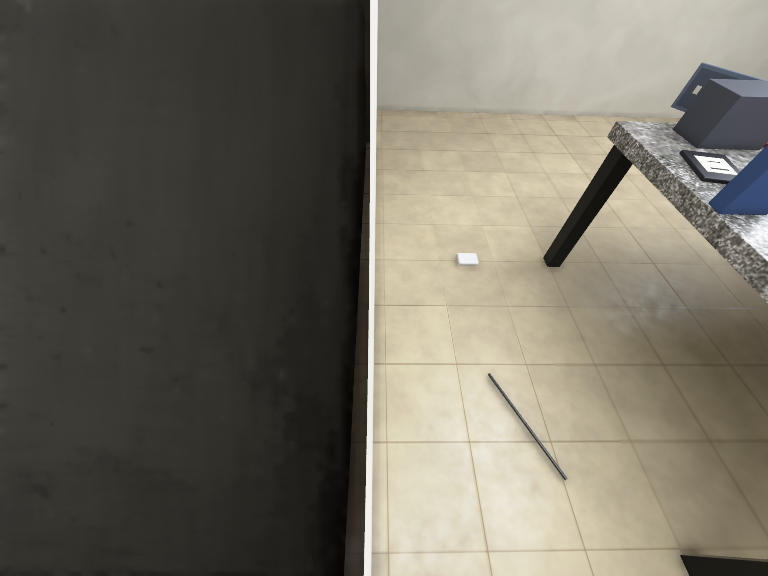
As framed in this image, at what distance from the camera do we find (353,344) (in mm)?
1197

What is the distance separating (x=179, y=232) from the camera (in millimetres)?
126

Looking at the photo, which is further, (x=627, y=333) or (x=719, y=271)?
(x=719, y=271)

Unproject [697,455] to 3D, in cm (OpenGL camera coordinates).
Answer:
(113.1, -60.4, -110.4)

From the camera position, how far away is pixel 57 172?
0.254 feet

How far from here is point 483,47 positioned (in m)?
2.487

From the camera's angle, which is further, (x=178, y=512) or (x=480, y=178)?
(x=480, y=178)

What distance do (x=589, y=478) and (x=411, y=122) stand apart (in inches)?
107.33

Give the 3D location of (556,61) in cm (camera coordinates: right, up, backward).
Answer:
(144.6, 189.9, -256.6)

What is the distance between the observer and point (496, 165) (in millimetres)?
2299

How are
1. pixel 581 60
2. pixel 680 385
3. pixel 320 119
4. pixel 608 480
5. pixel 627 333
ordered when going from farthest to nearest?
1. pixel 581 60
2. pixel 627 333
3. pixel 680 385
4. pixel 608 480
5. pixel 320 119

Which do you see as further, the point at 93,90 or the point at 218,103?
the point at 218,103

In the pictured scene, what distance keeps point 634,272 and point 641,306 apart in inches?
9.46

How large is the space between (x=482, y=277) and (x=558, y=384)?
60.3 centimetres

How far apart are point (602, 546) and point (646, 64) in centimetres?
351.2

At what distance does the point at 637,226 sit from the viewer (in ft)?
6.240

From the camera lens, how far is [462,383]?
1.243m

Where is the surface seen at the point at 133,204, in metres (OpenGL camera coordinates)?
(-0.083, 0.028, -0.102)

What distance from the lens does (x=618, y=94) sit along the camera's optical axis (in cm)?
276.7

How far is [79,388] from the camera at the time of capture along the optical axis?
0.275 feet

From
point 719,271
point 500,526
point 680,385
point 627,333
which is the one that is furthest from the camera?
point 719,271

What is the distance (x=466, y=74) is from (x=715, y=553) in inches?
124.42

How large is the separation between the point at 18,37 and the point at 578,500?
1406mm
